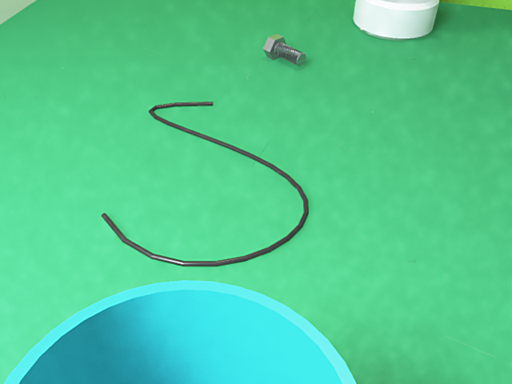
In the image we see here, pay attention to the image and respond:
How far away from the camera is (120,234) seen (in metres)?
0.308

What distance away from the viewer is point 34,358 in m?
0.130

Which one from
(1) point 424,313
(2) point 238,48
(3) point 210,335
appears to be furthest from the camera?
(2) point 238,48

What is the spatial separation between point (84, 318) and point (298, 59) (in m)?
0.367

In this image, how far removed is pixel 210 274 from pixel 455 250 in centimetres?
13.8

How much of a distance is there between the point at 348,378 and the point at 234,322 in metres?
0.038

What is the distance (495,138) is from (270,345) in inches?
12.36

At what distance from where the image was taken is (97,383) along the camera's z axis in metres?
0.156

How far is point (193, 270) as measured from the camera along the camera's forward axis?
0.961 ft

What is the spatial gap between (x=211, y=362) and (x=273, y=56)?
14.20 inches

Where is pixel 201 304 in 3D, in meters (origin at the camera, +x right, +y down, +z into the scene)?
(-0.015, 0.031, 0.151)

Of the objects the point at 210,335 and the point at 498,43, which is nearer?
the point at 210,335

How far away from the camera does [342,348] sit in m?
0.259

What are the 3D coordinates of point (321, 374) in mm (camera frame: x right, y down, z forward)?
(16, 46, 139)

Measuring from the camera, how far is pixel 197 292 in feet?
0.486

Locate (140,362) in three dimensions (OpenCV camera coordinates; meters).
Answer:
(-0.034, 0.050, 0.162)

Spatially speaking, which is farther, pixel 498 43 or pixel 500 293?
pixel 498 43

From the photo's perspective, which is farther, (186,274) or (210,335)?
(186,274)

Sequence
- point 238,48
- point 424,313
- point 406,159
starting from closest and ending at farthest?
point 424,313 → point 406,159 → point 238,48

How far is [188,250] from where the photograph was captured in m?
0.304

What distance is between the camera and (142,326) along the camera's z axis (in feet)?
0.501

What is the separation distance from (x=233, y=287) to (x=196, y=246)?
161 mm

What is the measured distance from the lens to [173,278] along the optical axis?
288mm
